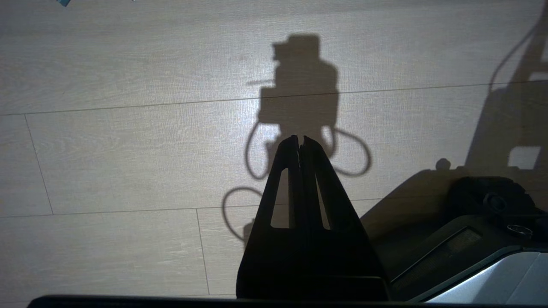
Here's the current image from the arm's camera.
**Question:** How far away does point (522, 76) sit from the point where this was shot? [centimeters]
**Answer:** Approximately 46.1 cm

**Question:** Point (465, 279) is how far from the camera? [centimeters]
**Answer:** Approximately 28.0 cm

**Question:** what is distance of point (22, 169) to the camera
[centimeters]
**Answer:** Approximately 52.7 cm

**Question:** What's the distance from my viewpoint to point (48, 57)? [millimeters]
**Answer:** Approximately 471 mm

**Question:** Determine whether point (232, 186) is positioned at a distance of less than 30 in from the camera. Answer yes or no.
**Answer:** Yes

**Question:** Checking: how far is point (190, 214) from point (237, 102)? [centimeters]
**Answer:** Approximately 23.3 cm

